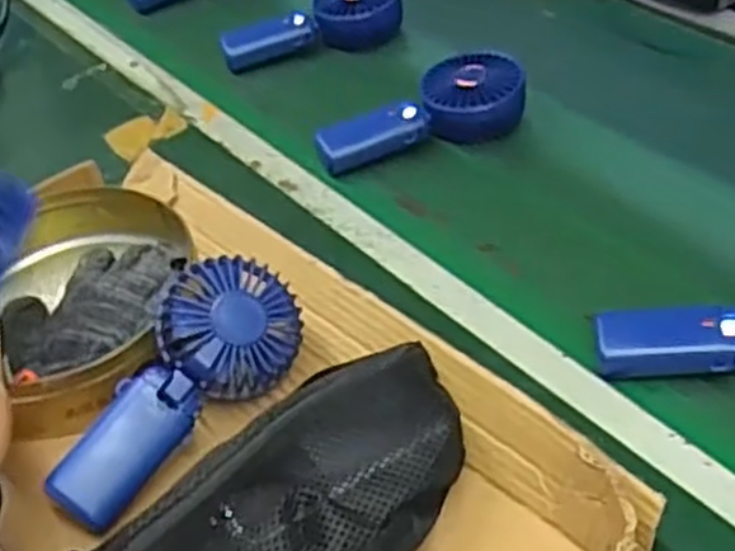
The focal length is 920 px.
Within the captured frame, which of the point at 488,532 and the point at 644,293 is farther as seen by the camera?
the point at 644,293

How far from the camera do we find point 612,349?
1.835 feet

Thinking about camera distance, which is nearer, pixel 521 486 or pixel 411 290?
pixel 521 486

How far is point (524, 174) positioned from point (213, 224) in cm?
25.1

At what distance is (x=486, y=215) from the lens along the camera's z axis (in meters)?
0.717

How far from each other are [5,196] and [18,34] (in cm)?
44.5

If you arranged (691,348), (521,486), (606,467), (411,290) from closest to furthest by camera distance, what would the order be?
(606,467) → (521,486) → (691,348) → (411,290)

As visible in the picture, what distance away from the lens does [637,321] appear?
22.35 inches

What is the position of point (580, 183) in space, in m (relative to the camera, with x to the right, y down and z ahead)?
(0.168, -0.072, 0.724)

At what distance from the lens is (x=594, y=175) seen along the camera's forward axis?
28.68 inches

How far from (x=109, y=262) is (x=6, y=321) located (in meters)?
0.081

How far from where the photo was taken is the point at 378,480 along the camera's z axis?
1.529 ft

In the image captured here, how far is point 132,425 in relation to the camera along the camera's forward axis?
53.7cm

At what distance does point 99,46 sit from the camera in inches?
38.25

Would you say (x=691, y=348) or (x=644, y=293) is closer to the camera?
(x=691, y=348)

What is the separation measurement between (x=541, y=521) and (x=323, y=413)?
0.138 m

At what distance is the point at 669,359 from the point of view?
0.553 m

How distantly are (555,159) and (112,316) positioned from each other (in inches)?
14.57

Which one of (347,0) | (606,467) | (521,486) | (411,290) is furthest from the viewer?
(347,0)

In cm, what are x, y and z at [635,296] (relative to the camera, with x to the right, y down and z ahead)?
(18.9, 1.5, 64.4)

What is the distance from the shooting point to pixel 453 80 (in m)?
0.773

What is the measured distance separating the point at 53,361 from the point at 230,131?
29.9 centimetres

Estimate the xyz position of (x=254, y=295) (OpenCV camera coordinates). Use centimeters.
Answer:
(-6.7, 1.2, 55.9)
